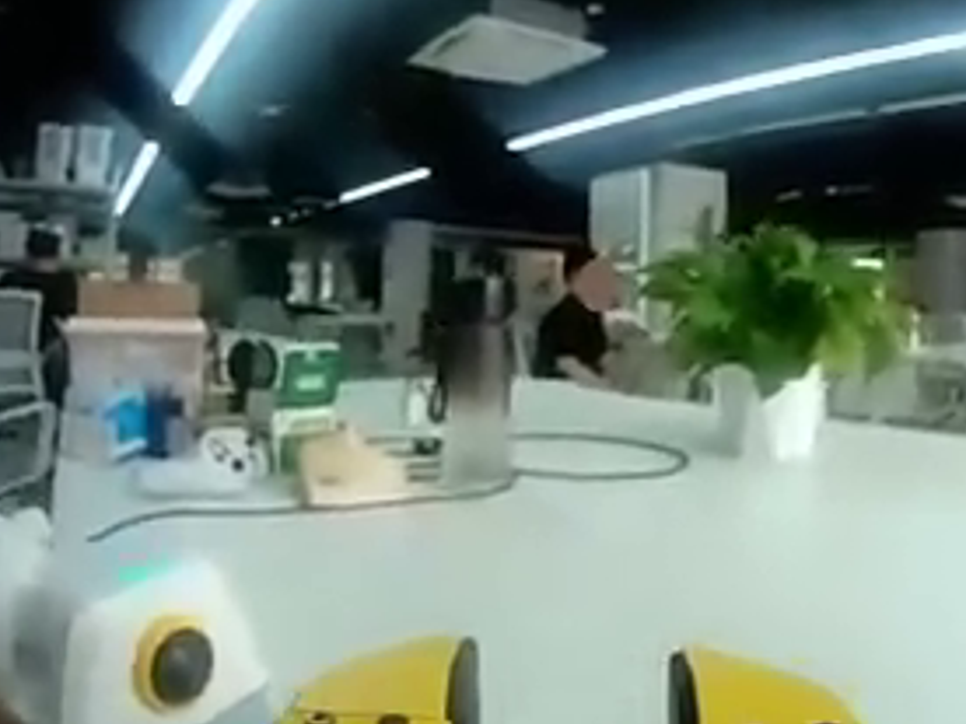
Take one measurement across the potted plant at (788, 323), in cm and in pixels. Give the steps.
Real span ≈ 26.3 cm
Edges: (709, 371), (881, 269)
Apparent span = sqrt((881 - 709)^2 + (371 - 269)^2) = 200 px
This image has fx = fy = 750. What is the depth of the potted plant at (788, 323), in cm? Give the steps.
Depth = focal length * real span / apparent span = 750 * 26.3 / 200 = 98.6 cm
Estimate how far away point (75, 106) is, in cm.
425.6
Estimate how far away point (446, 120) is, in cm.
530.5
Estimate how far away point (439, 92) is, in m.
4.851
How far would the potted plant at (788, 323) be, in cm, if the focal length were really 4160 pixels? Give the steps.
Depth = focal length * real span / apparent span = 4160 * 26.3 / 200 = 547.0 cm
